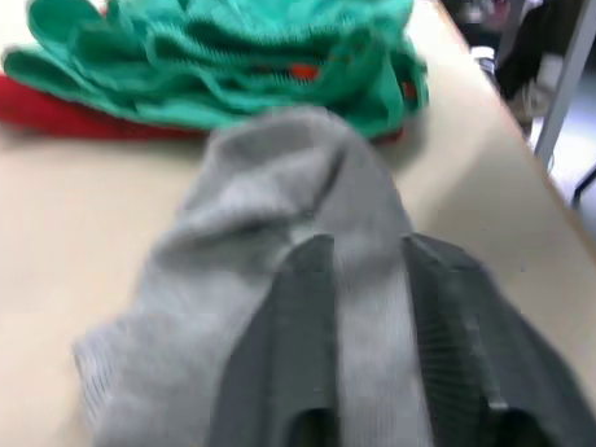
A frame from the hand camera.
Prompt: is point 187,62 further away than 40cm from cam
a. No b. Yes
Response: a

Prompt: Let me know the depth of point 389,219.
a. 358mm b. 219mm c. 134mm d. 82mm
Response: c

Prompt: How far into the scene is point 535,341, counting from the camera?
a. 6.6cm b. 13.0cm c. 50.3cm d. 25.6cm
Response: a

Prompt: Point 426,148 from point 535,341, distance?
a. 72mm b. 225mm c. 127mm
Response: b

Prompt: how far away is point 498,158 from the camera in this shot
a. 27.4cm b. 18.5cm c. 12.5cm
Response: a

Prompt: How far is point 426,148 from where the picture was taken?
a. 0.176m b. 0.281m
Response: b

